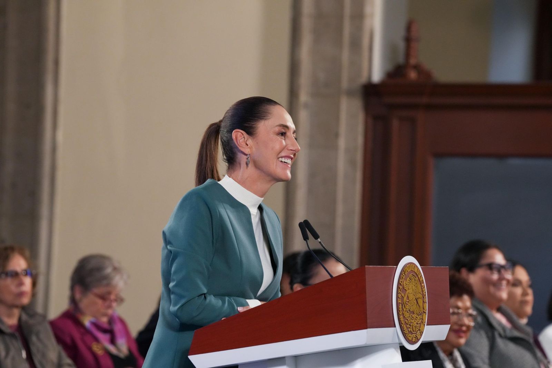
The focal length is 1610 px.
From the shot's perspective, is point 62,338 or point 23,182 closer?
point 62,338

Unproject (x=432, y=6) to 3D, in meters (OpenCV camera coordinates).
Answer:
(1.77, -2.00, 18.14)

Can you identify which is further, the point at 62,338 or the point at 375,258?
the point at 375,258

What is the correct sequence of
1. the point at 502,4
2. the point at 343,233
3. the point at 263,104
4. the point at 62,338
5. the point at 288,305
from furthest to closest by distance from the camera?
the point at 502,4 → the point at 343,233 → the point at 62,338 → the point at 263,104 → the point at 288,305

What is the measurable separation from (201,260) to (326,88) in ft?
29.5

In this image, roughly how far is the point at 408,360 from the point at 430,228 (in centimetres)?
618

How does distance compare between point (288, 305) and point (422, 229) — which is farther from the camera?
point (422, 229)

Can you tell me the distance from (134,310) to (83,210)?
95 cm

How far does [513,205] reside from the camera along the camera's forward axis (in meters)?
13.6

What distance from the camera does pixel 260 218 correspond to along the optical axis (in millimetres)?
4586

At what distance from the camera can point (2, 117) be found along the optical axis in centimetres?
1330

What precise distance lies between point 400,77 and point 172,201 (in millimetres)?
2172

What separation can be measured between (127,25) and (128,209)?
155 centimetres

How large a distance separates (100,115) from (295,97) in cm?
168

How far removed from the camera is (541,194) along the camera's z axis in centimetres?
1346

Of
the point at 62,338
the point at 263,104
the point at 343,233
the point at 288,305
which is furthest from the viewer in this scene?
the point at 343,233

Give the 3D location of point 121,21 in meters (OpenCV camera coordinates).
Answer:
(-1.29, -1.36, 13.46)

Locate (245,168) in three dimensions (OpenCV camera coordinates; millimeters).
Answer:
(-85, -43, 4437)

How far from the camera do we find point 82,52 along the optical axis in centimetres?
1346

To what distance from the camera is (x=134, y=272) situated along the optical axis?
1315cm

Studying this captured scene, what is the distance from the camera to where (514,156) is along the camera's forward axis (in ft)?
43.5

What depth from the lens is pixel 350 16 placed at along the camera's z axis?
42.7 ft

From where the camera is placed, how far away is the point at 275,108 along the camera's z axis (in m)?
4.43
